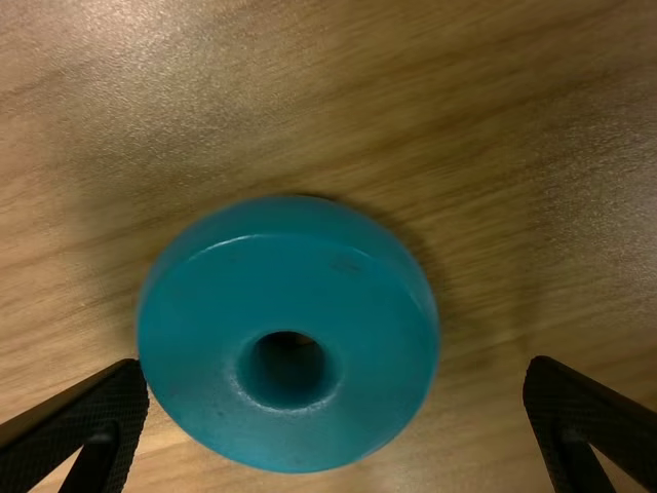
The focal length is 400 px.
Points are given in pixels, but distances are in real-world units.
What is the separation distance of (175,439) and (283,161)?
8.4cm

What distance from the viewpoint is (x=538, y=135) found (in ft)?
0.261

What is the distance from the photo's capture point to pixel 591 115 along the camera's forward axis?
0.078m

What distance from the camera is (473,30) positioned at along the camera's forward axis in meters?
0.072

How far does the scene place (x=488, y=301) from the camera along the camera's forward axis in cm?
9.5

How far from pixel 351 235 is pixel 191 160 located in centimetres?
3.6

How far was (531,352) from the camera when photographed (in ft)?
0.330

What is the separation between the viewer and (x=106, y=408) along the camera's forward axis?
70 millimetres

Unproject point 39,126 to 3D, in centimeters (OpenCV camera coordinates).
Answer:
(-5.7, -2.3, 7.7)

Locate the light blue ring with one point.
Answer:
[293,443]

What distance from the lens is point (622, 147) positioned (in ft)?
0.264

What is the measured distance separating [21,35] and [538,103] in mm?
97

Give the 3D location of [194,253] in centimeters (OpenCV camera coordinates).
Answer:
(-2.4, 0.2, 6.9)

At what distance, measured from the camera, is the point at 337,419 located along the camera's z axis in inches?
3.26
